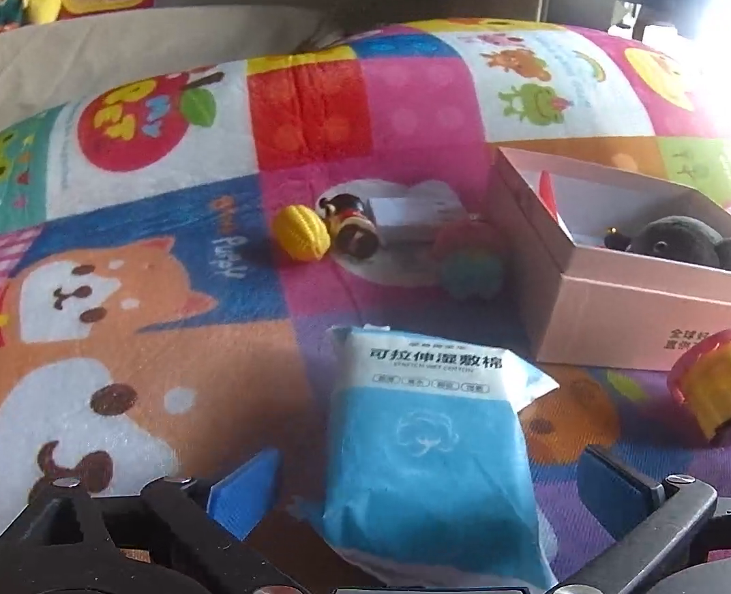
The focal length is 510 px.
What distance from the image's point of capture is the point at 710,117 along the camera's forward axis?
490 mm

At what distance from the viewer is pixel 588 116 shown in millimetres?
452

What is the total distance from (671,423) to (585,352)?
2.38 inches

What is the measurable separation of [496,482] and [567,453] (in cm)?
8.7

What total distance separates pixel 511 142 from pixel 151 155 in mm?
321

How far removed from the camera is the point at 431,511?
12.7 centimetres

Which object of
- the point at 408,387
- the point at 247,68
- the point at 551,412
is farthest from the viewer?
the point at 247,68

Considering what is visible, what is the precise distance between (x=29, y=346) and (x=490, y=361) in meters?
0.240

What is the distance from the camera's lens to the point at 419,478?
0.134m

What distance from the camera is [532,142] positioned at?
1.448 ft

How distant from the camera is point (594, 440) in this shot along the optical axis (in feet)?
0.686

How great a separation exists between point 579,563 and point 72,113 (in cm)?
53.0

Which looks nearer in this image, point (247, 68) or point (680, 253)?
point (680, 253)

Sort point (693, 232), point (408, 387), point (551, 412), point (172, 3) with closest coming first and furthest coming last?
1. point (408, 387)
2. point (551, 412)
3. point (693, 232)
4. point (172, 3)

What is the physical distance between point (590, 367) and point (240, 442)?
0.607ft

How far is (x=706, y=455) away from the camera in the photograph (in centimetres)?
19.9

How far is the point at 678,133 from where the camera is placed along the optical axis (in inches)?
18.49

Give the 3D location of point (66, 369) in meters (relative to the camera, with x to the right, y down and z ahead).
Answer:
(-0.153, 0.034, 0.225)

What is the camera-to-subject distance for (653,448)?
0.205m

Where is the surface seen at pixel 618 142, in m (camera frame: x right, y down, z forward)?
(0.250, -0.161, 0.454)

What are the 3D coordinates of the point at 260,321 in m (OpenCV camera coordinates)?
(-0.058, 0.013, 0.276)

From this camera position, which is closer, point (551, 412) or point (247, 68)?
point (551, 412)

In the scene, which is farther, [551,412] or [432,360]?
[551,412]
